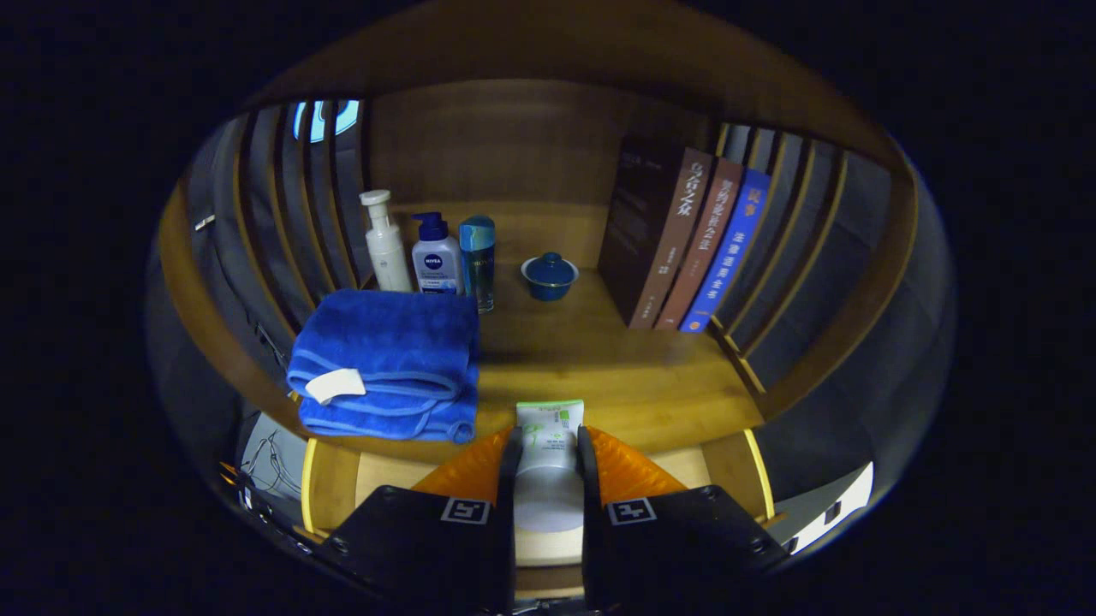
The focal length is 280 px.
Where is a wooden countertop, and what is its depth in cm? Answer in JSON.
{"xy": [599, 376], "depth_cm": 29.6}
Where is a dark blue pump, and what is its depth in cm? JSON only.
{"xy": [434, 257], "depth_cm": 30.9}
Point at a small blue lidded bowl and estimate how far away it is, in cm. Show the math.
Location: (549, 275)
Edges: (526, 286), (576, 267)
Size in pixels = √((576 − 526)² + (286 − 267)²) = 53 px
Real size ≈ 7.2 cm
Distance from the camera = focal length × real size ÷ size in pixels = 280 × 7.2 ÷ 53 = 38.0 cm
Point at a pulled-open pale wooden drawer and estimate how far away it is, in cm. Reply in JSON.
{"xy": [377, 475], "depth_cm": 24.9}
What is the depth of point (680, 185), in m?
0.22
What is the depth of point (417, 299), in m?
0.26
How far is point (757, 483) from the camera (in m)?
0.20
